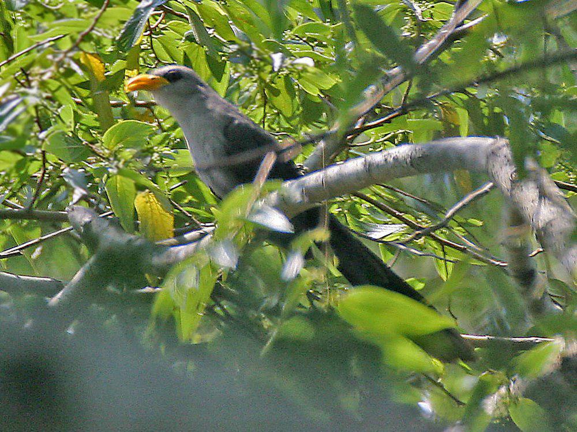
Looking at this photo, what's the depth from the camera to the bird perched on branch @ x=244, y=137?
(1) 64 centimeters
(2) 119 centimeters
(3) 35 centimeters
(1)
